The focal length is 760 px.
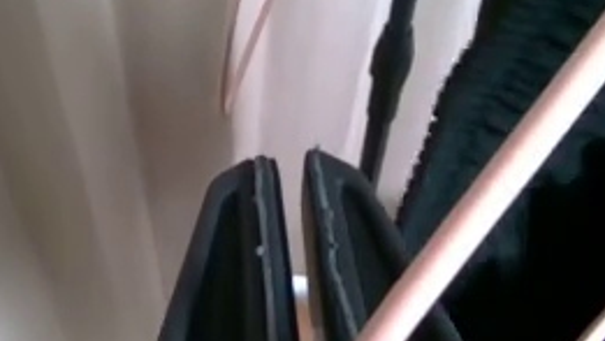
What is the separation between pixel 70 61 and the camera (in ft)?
2.565

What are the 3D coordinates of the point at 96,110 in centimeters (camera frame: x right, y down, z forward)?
(-23.4, -6.8, 84.6)

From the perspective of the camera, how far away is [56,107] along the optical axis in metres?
0.816

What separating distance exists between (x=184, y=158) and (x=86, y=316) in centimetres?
31.6

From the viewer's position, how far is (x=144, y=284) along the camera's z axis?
1120mm

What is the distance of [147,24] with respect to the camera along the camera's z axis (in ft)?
2.635

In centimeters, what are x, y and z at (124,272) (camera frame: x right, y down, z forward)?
(-25.9, 14.9, 107.7)

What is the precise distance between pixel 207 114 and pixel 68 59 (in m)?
0.212

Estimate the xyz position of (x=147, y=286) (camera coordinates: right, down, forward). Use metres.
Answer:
(-0.236, 0.177, 1.129)

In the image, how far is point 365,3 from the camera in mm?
966

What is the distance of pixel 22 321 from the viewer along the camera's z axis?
102.9 centimetres

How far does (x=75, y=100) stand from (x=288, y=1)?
0.271 m

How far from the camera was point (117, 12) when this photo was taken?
77.3cm

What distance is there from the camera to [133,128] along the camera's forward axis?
89.6 centimetres

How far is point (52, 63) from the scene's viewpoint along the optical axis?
77.2 centimetres

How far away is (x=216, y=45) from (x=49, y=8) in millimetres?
208
